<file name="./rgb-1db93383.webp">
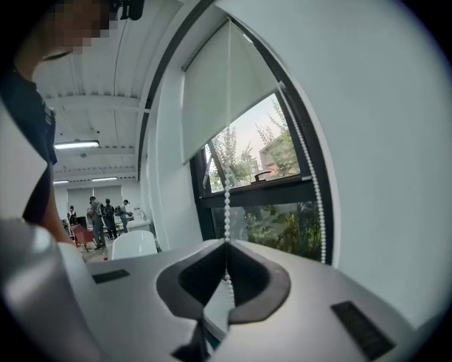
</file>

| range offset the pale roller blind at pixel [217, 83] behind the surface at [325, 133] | 31.8 cm |
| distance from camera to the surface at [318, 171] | 25.5 cm |
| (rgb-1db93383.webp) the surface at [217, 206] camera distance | 67.0 cm |
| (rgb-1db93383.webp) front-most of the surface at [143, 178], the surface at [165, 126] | the surface at [165, 126] |
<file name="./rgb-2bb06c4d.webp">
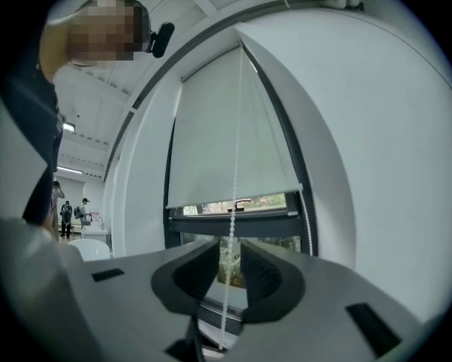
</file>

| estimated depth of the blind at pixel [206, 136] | 56.2 cm |
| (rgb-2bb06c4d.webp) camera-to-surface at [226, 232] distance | 45.0 cm |
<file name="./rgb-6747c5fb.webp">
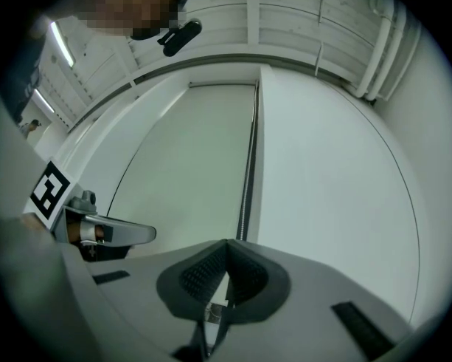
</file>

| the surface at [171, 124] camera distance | 70.7 cm |
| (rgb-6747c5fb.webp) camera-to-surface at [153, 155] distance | 59.2 cm |
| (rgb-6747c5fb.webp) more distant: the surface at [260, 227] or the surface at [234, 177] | the surface at [234, 177] |
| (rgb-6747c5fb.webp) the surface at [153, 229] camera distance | 12.9 cm |
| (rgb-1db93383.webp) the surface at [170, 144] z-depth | 74.9 cm |
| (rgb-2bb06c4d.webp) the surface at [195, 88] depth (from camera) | 77.3 cm |
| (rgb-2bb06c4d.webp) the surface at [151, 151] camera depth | 65.0 cm |
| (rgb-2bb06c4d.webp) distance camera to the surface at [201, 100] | 67.9 cm |
